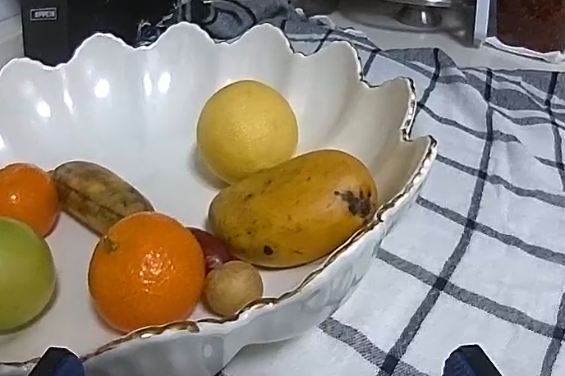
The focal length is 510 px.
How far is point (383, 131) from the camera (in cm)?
23.8
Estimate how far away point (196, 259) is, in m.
0.188
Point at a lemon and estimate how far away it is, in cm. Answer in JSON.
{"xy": [245, 122], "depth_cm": 24.9}
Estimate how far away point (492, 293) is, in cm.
21.5
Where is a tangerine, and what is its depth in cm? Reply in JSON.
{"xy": [149, 267], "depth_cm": 17.8}
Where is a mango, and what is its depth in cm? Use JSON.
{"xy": [282, 218], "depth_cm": 20.3}
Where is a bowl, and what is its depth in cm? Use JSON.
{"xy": [122, 107], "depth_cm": 33.1}
